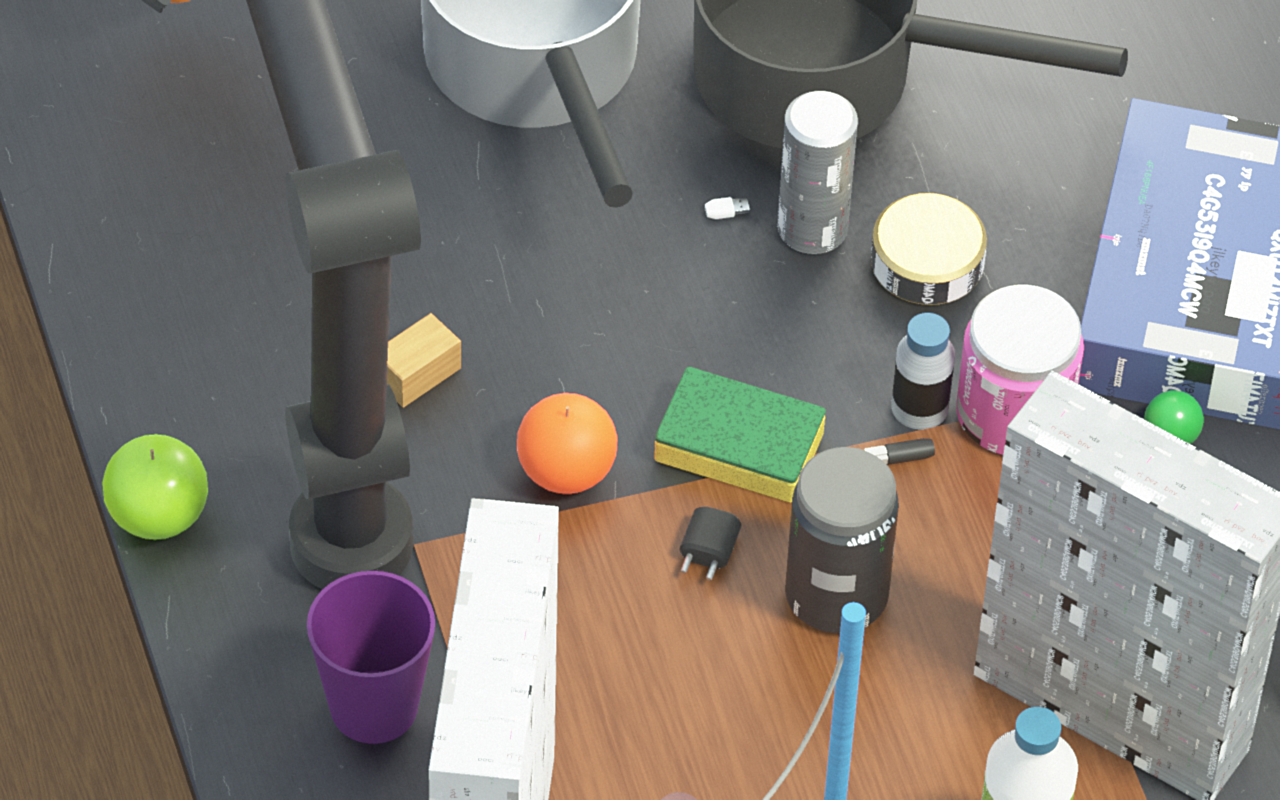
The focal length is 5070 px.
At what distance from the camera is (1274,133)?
3.81 m

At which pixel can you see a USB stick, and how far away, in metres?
[726,207], 3.822 metres

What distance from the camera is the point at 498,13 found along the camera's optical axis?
3940 mm

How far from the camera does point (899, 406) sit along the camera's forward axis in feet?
12.16

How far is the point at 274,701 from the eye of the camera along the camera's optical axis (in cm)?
356.1

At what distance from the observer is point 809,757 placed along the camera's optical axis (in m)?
3.54

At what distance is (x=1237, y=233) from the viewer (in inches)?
147.73

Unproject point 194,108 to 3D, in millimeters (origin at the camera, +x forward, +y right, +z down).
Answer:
(3881, -341, -223)

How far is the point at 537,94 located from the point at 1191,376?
546 mm

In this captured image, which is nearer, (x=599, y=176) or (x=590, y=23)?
(x=599, y=176)

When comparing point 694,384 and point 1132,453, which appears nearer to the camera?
point 1132,453

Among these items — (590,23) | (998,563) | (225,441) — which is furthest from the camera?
(590,23)

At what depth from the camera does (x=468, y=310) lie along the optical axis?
12.371 ft

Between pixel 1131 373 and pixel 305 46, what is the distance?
0.71m

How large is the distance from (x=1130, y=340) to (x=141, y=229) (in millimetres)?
745

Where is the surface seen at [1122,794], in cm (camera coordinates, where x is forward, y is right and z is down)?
(352.8, 33.5, 27.4)

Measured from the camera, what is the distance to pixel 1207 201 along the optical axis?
3.77m

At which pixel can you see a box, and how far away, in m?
[1131, 587], 3.392 m

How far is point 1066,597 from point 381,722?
1.581 feet
